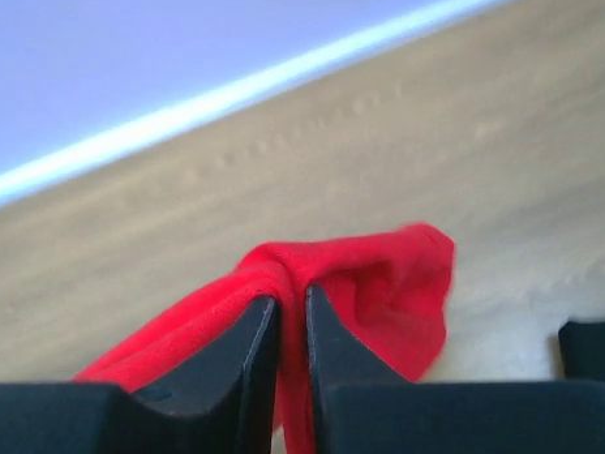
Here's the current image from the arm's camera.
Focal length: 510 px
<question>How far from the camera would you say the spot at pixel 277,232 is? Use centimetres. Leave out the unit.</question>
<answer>51</answer>
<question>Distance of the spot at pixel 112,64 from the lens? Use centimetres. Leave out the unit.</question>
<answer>52</answer>
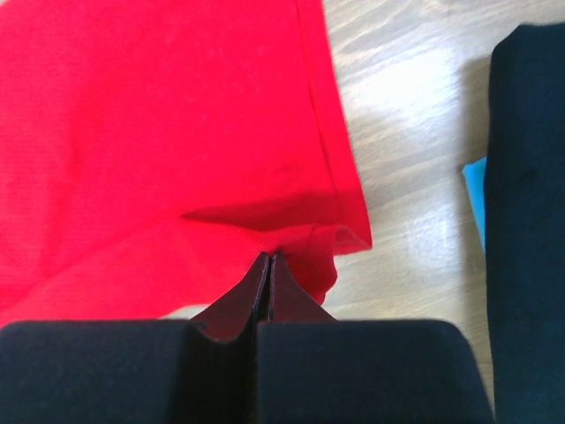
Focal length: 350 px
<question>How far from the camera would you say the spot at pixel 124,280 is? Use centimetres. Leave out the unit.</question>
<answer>23</answer>
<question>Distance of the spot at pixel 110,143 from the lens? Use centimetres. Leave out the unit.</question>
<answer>22</answer>
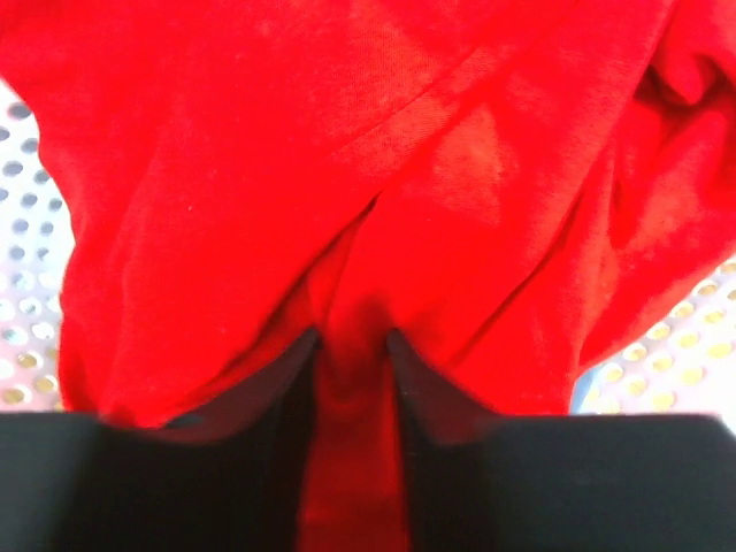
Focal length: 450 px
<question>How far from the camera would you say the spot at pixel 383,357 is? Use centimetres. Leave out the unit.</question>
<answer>14</answer>
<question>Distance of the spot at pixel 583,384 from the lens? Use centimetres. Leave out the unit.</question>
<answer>15</answer>
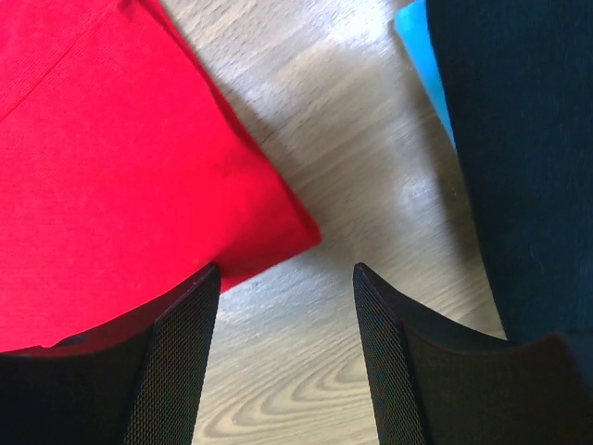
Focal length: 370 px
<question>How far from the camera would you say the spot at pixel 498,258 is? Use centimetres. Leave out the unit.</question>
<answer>11</answer>
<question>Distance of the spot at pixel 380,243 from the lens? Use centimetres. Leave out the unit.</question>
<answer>15</answer>
